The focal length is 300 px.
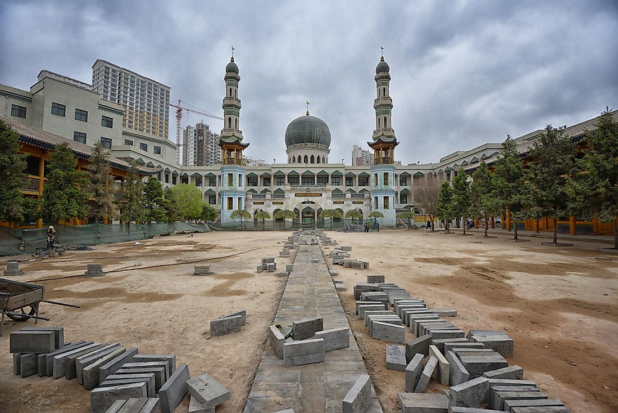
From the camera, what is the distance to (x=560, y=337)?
212 inches

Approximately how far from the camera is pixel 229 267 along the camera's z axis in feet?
42.0

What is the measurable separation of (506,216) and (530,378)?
133ft

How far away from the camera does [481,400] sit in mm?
3311

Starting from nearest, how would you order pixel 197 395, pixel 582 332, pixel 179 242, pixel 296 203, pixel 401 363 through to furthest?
pixel 197 395, pixel 401 363, pixel 582 332, pixel 179 242, pixel 296 203

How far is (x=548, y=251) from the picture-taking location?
1839cm

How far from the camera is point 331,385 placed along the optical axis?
356 centimetres

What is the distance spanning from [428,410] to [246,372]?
2.32 meters

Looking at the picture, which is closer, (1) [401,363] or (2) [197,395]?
(2) [197,395]

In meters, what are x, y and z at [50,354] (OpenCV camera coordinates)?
(-3.52, 2.01, 4.10)

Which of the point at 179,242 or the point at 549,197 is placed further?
the point at 179,242

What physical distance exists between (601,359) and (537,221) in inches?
1404

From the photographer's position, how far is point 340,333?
454 cm

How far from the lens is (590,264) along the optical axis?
13.7 meters

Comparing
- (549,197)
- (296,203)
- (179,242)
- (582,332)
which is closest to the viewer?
(582,332)

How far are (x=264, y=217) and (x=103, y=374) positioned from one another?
51.5 meters

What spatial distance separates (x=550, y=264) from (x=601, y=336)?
9.74 meters

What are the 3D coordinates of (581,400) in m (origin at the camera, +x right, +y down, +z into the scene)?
(3.17, 2.26, 3.51)

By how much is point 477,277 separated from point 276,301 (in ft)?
24.4

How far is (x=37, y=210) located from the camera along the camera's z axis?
67.6 feet

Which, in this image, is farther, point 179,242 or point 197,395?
point 179,242

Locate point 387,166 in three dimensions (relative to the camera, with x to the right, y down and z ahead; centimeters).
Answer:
(1487, -762, 5722)

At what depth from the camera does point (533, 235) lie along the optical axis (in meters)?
31.0
